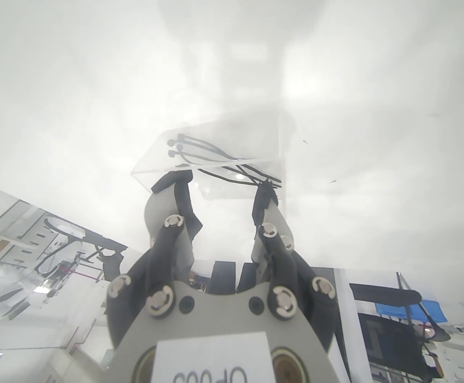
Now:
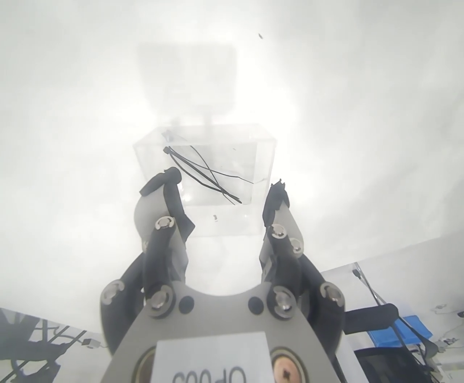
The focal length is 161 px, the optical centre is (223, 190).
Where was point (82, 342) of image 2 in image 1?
hidden
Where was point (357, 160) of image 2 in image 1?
out of view
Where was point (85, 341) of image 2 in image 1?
hidden
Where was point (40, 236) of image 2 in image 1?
[96, 190]
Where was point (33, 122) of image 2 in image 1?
[68, 87]
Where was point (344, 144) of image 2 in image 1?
out of view
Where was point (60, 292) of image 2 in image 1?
[117, 228]
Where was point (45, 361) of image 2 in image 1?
[114, 251]
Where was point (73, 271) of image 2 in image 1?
[124, 218]
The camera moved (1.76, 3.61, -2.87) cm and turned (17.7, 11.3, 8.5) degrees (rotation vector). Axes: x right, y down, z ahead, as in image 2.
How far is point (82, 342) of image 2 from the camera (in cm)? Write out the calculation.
Match in image 1: hidden, so can't triangulate
Estimated depth ≈ 282.8 cm
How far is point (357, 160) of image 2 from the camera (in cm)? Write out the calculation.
Match in image 1: out of view, so can't triangulate
Estimated depth ≈ 16.3 cm
